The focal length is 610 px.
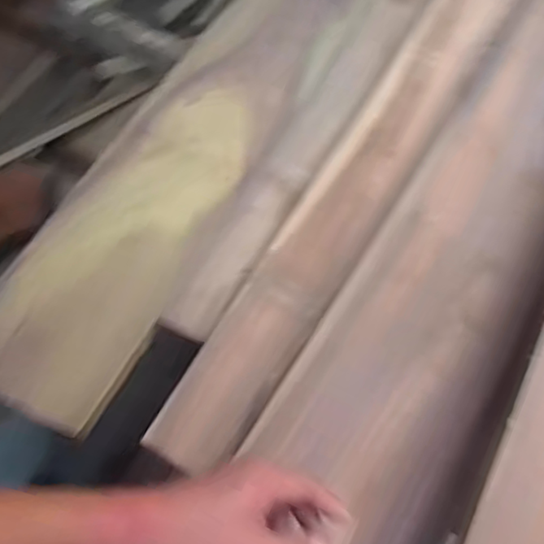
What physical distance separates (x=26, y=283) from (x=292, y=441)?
1.323ft

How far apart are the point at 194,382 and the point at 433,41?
0.63m

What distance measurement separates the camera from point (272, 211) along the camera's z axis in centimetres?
90.3

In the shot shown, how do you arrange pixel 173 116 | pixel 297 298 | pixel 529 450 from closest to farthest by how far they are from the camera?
pixel 529 450 < pixel 297 298 < pixel 173 116

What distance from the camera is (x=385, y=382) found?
73.0cm

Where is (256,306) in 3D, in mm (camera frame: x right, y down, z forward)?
(-17, 42, 826)

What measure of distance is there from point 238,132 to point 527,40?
1.615 feet

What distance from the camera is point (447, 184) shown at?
2.680 ft

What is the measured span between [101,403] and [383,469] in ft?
1.19

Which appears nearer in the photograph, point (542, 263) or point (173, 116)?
point (542, 263)

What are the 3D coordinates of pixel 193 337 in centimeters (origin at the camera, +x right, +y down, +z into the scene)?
(-9.5, 8.0, 82.7)

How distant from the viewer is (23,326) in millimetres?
844

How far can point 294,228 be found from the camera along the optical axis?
861mm

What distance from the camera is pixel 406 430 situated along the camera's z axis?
71.0 cm

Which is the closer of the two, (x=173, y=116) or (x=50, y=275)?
(x=50, y=275)

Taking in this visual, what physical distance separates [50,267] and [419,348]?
1.609ft

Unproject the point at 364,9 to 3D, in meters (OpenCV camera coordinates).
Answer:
(0.164, -0.470, 1.037)

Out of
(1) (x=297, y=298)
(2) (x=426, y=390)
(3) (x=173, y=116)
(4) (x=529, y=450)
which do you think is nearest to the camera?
(4) (x=529, y=450)

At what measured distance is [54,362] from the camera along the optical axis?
0.84 meters

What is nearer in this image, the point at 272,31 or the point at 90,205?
the point at 90,205

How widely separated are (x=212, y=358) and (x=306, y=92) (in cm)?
46.3

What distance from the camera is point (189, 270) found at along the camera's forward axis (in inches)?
34.41

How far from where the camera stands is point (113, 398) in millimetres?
842
